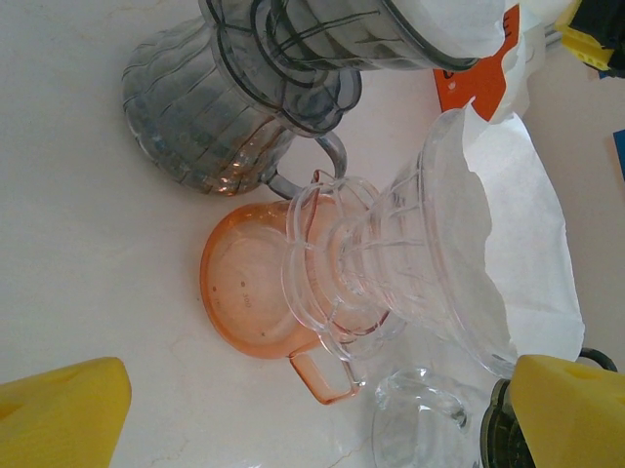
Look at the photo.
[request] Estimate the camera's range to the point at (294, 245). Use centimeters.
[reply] Close to 17.9 cm.
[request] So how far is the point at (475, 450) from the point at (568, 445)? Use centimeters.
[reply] 22.5 cm or so.
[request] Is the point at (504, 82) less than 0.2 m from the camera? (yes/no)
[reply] no
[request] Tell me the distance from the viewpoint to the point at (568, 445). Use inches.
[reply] Looks like 2.9 in.
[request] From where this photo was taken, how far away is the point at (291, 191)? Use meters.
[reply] Roughly 0.271 m.
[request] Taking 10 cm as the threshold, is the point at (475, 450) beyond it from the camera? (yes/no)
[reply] yes
